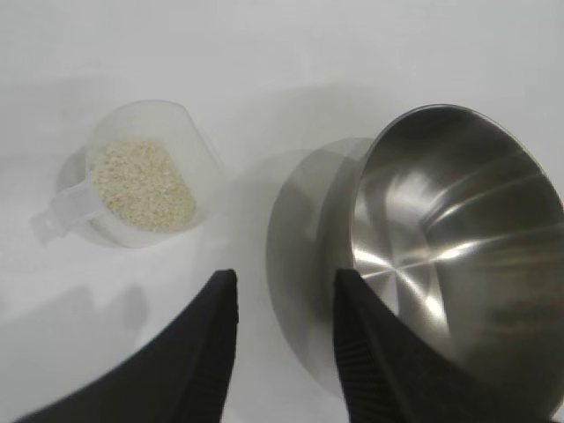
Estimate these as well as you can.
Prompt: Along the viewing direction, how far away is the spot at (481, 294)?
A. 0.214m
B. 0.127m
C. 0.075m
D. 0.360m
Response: D

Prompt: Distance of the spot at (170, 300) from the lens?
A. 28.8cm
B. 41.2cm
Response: A

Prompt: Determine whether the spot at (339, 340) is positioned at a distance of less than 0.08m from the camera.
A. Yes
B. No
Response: B

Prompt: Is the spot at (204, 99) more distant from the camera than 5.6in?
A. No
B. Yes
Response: B

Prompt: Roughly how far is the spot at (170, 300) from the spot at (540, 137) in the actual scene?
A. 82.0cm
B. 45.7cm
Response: B

